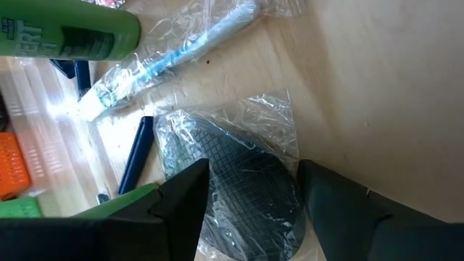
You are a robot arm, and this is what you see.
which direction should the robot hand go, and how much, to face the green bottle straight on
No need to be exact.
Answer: left 9 centimetres, up 6 centimetres
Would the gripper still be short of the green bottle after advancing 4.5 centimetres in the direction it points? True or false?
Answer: false
